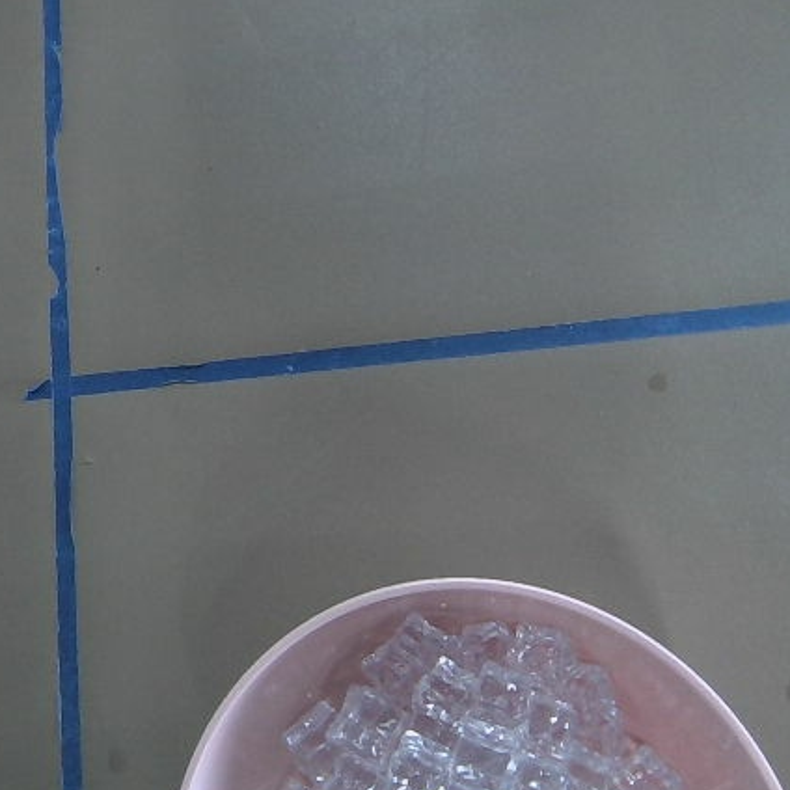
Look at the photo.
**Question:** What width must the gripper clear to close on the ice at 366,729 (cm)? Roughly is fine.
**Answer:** 2

